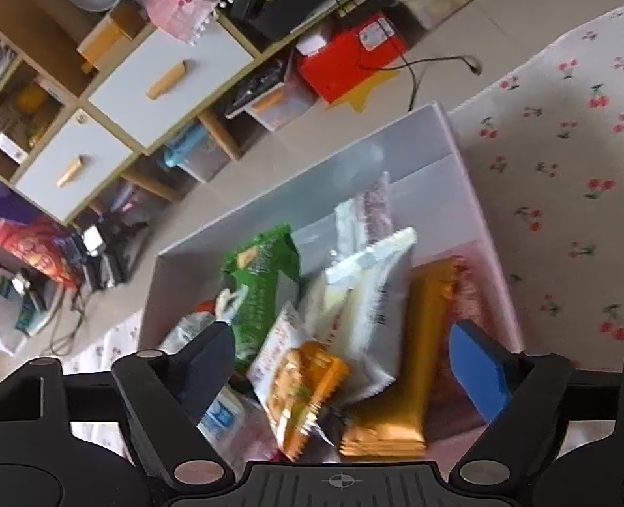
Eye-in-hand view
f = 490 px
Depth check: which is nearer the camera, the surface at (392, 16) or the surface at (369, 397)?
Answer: surface at (369, 397)
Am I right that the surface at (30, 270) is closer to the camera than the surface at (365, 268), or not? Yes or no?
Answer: No.
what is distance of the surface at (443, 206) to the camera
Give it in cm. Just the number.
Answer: 28.4
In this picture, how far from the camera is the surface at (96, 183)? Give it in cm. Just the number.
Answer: 118.1
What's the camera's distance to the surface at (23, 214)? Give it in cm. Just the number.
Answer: 127.3
